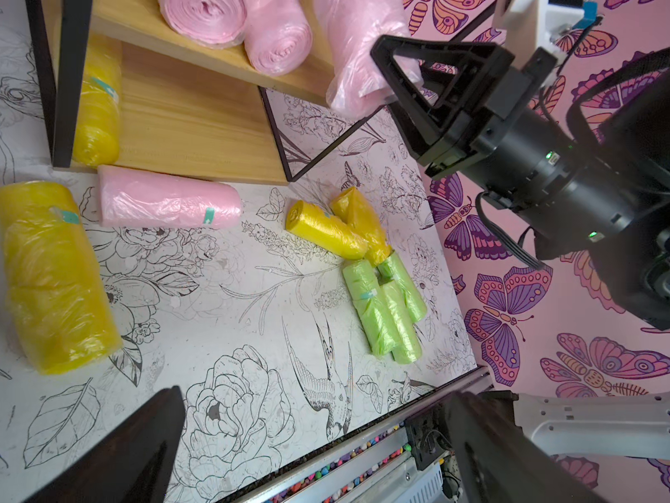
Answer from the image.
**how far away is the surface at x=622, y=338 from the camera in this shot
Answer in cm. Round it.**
About 62 cm.

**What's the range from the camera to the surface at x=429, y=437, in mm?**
About 499 mm.

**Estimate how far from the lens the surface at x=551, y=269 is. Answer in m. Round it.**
About 0.71 m.

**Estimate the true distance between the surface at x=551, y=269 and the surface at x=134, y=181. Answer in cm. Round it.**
About 84 cm.

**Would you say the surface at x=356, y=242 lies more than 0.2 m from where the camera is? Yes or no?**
Yes.

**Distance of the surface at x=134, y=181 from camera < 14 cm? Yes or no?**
No.

